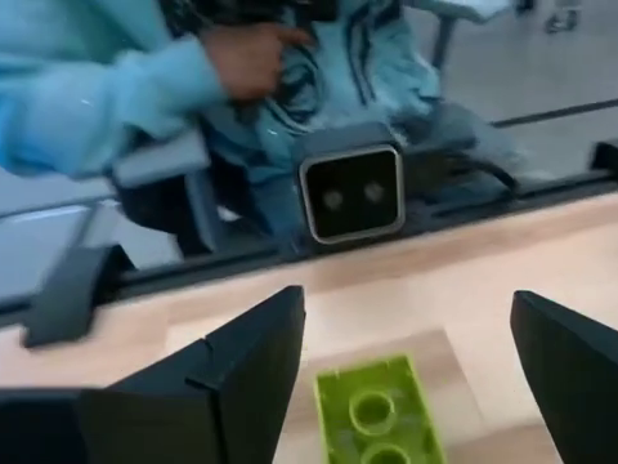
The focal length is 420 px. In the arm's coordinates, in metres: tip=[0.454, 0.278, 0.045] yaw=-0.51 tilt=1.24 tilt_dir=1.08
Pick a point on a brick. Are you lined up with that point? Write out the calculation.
Brick: pixel (372, 415)
Where the gripper would land if lowered straight down: (408, 374)
Gap right in the picture: about -0.011 m
Gap up in the picture: about -0.009 m
Picture right, in the arm's axes = (cos(yaw), sin(yaw)) = (cos(-0.51), sin(-0.51)) = (0.873, -0.488)
Picture up, in the arm's axes = (-sin(yaw), cos(yaw)) = (0.488, 0.873)
Move = gap right * picture right + gap up * picture up = -0.011 * (0.873, -0.488) + (-0.009) * (0.488, 0.873) = (-0.014, -0.002) m
Goal = tip + move = (0.454, 0.278) + (-0.014, -0.002) = (0.440, 0.276) m
Length of the move = sqrt((-0.014)^2 + (-0.002)^2) = 0.014 m
Lined up (within 0.02 m)? 0.014 < 0.02, so yes
